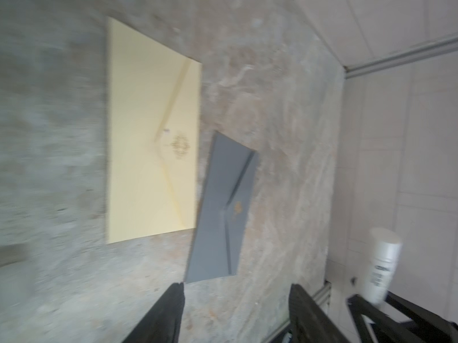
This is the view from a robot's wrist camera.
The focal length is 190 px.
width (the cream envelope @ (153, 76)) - 107 millimeters
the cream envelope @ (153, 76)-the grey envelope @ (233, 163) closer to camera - the cream envelope
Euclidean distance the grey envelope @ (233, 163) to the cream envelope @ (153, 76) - 164 millimeters
